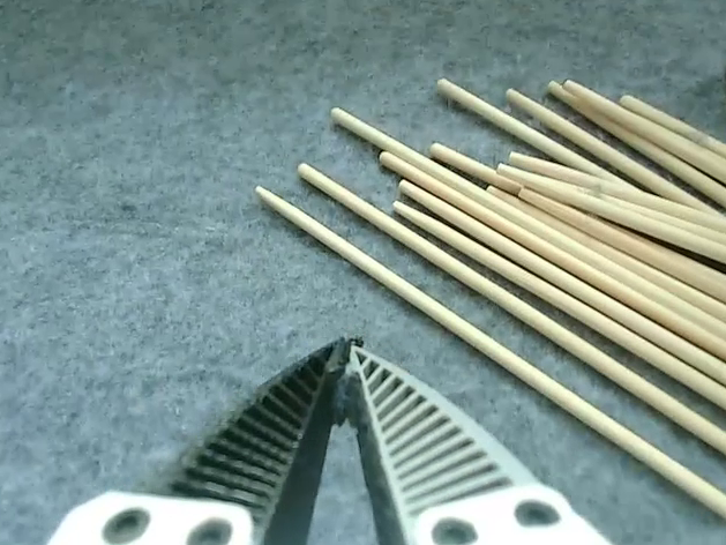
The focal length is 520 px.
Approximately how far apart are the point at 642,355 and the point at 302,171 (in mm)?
141

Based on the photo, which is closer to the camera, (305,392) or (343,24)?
(305,392)

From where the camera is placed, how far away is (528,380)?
16.5 cm

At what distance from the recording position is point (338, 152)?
0.728 feet

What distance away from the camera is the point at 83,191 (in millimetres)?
227

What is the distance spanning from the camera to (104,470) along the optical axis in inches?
6.65

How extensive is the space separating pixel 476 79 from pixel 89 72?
0.633 feet

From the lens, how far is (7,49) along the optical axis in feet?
0.931

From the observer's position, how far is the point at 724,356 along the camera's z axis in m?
0.163

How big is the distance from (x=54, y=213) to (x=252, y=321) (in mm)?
106

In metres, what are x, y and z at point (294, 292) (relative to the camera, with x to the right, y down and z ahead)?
(-0.025, 0.007, 0.193)

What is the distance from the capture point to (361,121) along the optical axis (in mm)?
229

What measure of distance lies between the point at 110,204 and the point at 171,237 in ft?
0.115

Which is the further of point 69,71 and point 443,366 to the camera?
point 69,71

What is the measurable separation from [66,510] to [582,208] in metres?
0.198

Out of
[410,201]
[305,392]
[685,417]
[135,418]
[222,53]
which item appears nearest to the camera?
[305,392]

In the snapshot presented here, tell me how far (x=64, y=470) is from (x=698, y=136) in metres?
0.255

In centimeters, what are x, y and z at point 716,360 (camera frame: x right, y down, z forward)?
(10.9, 2.7, 16.1)

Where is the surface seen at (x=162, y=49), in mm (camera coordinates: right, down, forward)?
(-103, -114, 268)

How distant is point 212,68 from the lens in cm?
25.6

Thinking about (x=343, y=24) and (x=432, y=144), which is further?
(x=343, y=24)

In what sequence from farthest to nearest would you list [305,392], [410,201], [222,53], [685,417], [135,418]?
[222,53]
[410,201]
[135,418]
[685,417]
[305,392]

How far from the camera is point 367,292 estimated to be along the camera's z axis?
0.189 m
